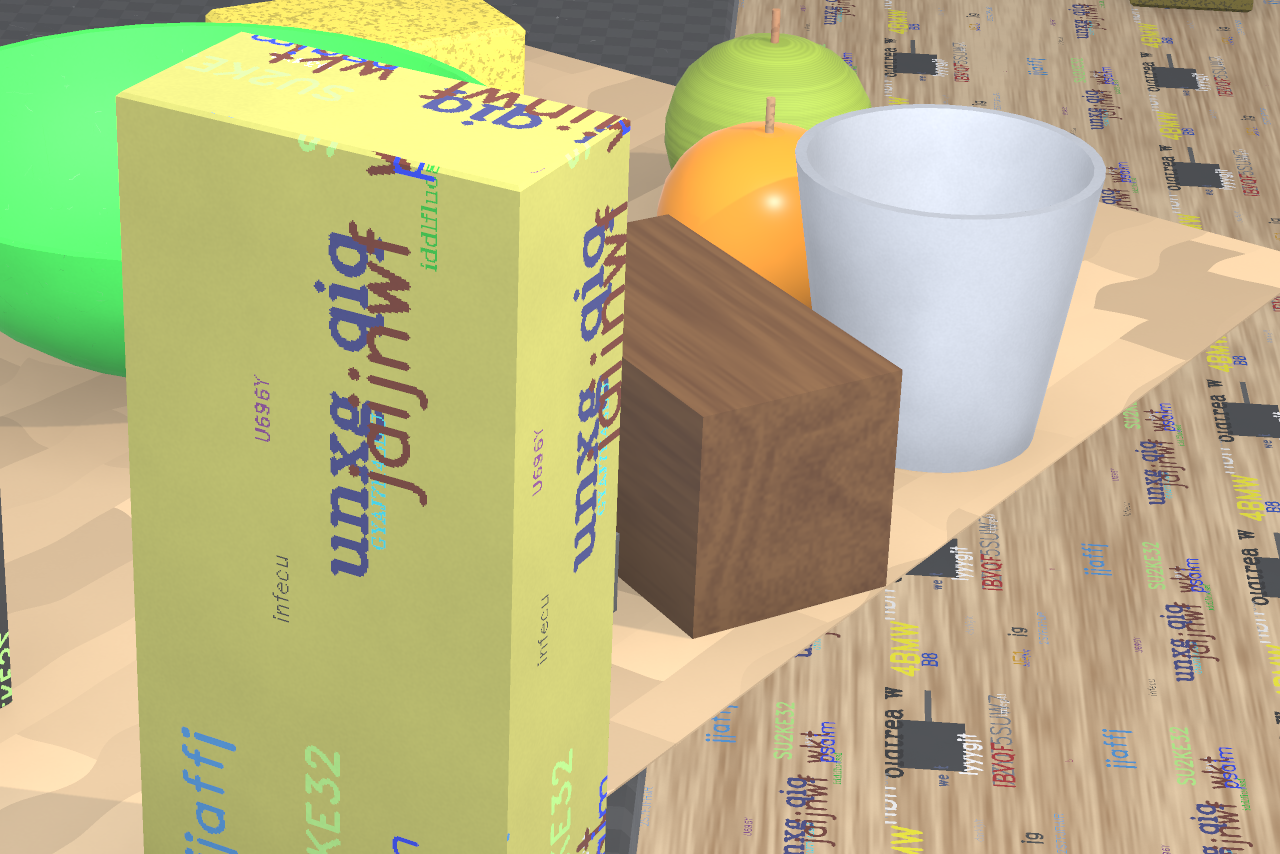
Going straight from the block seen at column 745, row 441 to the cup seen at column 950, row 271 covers 9.3cm.
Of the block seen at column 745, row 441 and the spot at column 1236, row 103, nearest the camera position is the block seen at column 745, row 441.
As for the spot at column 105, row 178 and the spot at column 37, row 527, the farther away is the spot at column 105, row 178.
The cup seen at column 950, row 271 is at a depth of 83.4cm.
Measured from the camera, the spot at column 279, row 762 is 64.6cm away.
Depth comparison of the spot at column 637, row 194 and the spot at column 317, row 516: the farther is the spot at column 637, row 194.
